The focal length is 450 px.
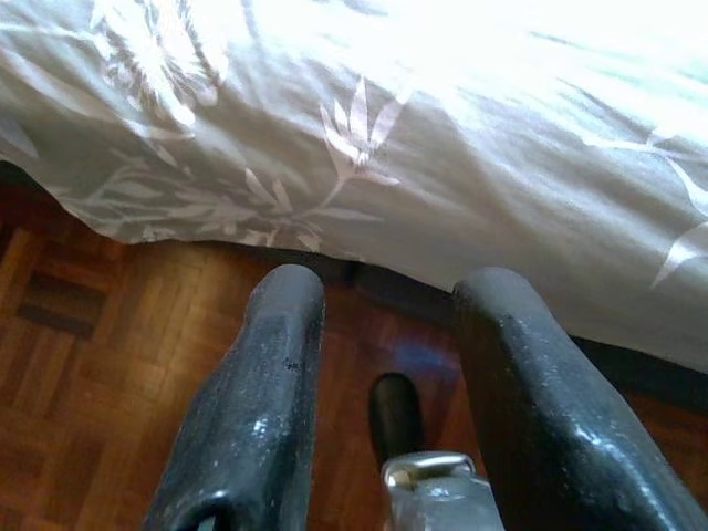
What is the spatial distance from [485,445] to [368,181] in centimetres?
19.2

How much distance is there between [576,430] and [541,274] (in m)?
0.225

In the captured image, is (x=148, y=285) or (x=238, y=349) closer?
(x=238, y=349)

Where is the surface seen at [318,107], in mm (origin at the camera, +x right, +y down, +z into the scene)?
(-21, -85, 248)

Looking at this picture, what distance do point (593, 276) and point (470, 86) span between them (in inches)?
5.05

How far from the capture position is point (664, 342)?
0.291 metres

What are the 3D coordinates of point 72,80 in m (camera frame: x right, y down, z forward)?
(-0.168, -0.107, 0.263)

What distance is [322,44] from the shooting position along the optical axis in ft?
0.815

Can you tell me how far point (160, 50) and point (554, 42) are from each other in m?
0.222

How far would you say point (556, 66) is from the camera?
24.2cm

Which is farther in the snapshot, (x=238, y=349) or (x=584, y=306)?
(x=584, y=306)

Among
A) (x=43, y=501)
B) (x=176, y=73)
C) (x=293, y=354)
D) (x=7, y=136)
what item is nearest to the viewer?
(x=293, y=354)

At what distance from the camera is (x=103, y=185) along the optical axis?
33.1 cm

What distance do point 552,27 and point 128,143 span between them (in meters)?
0.257

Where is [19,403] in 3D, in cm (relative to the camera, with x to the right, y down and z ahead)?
(-52.1, 22.1, 68.5)

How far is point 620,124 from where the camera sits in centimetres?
23.6

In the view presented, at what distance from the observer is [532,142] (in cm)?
23.8

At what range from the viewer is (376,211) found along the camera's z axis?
0.267 m

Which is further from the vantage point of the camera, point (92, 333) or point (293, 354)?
point (92, 333)

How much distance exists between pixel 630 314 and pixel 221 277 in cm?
56.8

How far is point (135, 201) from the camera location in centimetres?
35.1

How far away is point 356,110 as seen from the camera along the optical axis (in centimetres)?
24.6

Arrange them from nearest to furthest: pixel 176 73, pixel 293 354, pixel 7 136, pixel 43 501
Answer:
1. pixel 293 354
2. pixel 176 73
3. pixel 7 136
4. pixel 43 501
